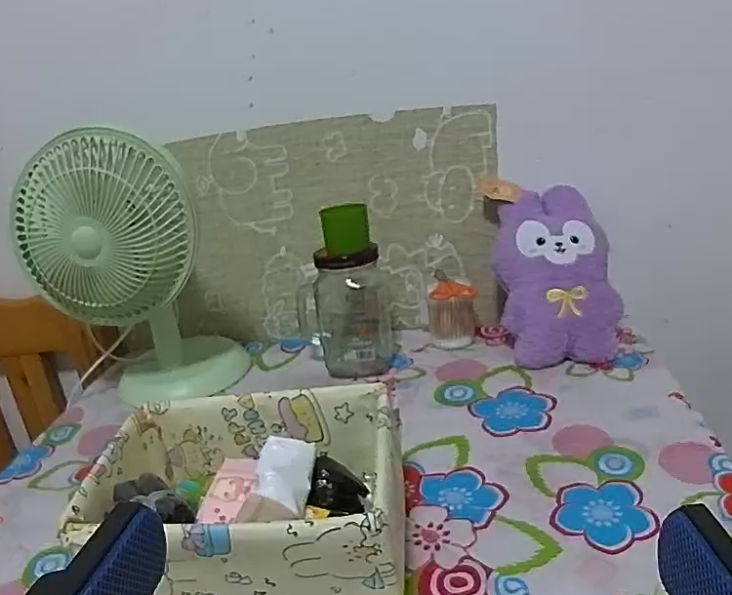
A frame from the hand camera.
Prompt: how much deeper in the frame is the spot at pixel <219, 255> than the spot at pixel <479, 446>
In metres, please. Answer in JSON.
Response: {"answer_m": 0.291}

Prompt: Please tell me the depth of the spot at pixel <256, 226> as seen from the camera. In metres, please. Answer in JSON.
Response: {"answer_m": 0.771}

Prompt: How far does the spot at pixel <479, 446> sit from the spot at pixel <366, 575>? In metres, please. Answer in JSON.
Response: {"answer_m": 0.227}

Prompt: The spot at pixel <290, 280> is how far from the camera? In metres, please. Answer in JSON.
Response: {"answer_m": 0.788}

